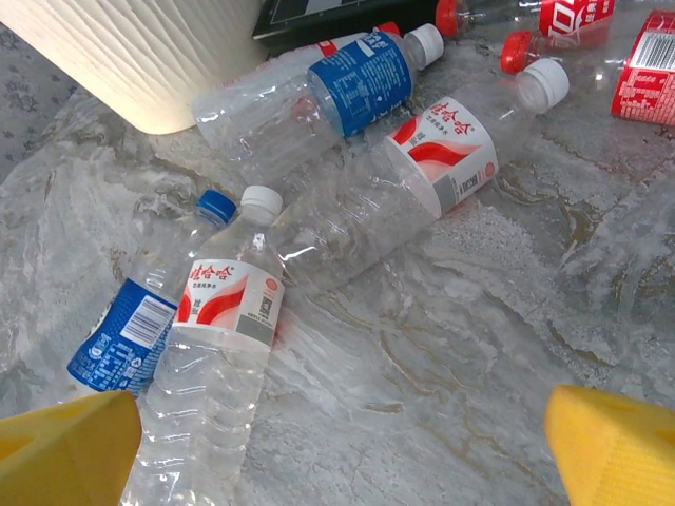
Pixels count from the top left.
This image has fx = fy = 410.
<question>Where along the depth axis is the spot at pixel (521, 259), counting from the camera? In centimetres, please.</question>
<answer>26.9</answer>
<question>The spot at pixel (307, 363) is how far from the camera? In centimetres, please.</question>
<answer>29.3</answer>
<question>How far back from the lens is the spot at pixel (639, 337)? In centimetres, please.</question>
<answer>22.6</answer>
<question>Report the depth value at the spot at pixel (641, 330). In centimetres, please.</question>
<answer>22.7</answer>
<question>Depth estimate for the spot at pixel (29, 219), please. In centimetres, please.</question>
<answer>51.5</answer>
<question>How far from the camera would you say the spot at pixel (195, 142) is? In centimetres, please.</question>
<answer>45.7</answer>
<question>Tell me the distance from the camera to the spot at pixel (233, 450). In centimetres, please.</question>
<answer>27.0</answer>
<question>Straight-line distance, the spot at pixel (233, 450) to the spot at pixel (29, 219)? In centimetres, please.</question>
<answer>44.0</answer>
